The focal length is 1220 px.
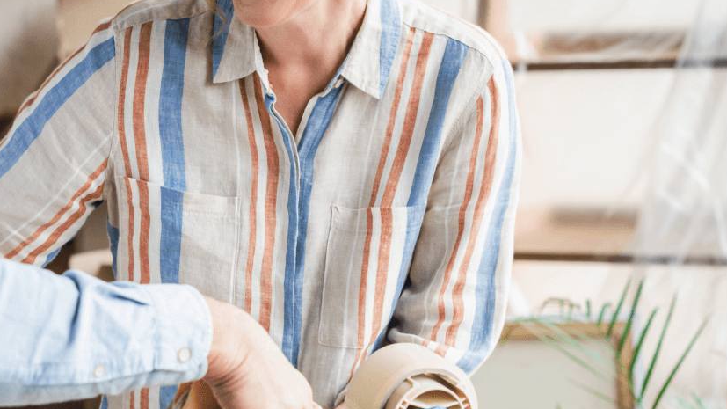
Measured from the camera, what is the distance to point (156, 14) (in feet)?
3.93

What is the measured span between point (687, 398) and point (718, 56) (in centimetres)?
72

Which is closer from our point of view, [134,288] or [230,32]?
[134,288]

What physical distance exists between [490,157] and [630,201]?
1609 millimetres

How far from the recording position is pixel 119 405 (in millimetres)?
1168

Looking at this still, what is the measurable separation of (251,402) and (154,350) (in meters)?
0.09

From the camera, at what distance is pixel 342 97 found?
120 cm

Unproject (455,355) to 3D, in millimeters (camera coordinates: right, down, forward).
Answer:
(85, 141, 1159)

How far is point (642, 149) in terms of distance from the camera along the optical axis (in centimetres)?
274

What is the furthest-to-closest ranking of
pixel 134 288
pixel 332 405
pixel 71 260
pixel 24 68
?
pixel 24 68, pixel 71 260, pixel 332 405, pixel 134 288

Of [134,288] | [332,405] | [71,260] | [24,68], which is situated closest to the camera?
[134,288]

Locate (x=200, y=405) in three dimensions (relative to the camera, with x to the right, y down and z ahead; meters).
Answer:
(-0.11, 0.13, 0.81)

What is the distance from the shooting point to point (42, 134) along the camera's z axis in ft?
3.84

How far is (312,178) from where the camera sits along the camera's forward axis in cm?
119

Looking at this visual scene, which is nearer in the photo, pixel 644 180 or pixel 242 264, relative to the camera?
pixel 242 264

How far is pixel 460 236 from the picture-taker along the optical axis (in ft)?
3.92

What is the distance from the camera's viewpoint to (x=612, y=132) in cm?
277

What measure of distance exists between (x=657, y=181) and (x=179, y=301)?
213 centimetres

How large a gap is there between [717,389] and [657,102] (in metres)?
0.62

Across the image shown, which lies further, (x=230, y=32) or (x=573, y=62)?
(x=573, y=62)

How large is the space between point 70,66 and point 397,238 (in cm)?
36

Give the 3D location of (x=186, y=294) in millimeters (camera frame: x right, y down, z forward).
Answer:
(-102, 52, 703)

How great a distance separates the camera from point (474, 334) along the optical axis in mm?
1189
